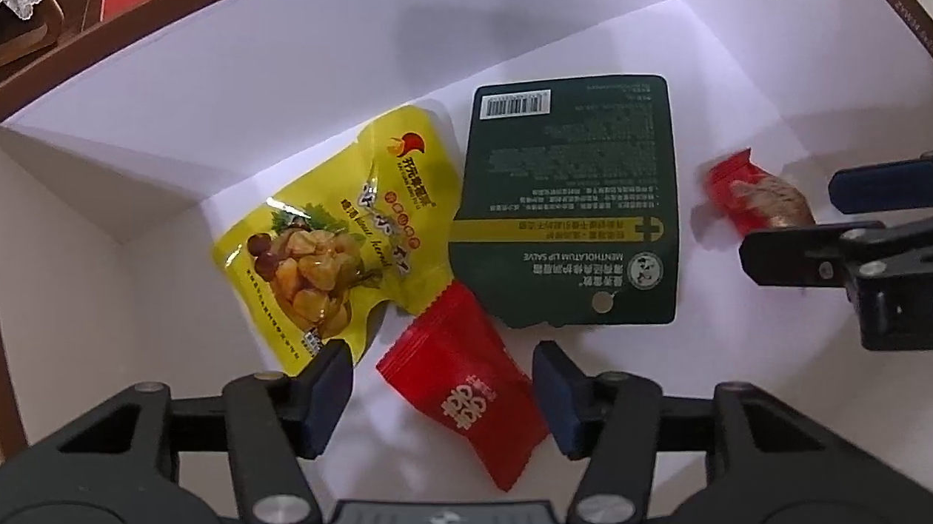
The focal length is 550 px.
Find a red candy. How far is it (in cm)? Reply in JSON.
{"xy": [448, 365], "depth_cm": 19.1}
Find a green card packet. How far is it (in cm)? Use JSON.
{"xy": [563, 232], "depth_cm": 20.5}
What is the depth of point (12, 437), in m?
0.091
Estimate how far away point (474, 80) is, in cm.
25.0
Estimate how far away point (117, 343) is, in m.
0.171
